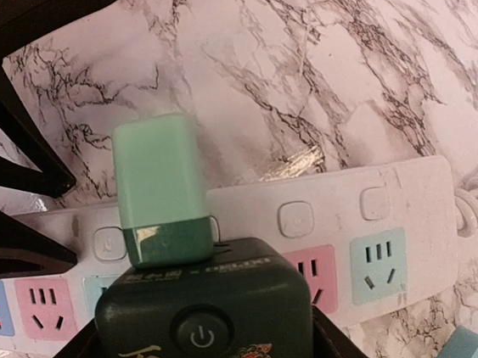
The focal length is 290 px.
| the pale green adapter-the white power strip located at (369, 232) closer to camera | pale green adapter |
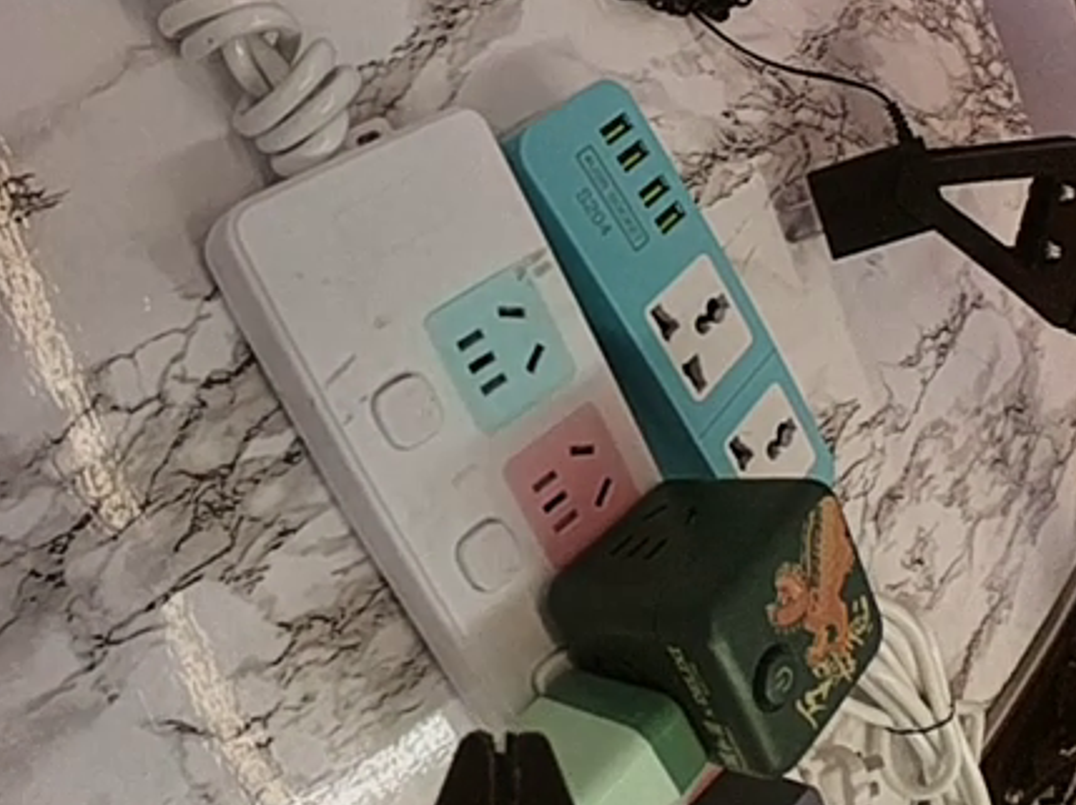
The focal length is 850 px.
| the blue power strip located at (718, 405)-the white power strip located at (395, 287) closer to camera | white power strip |
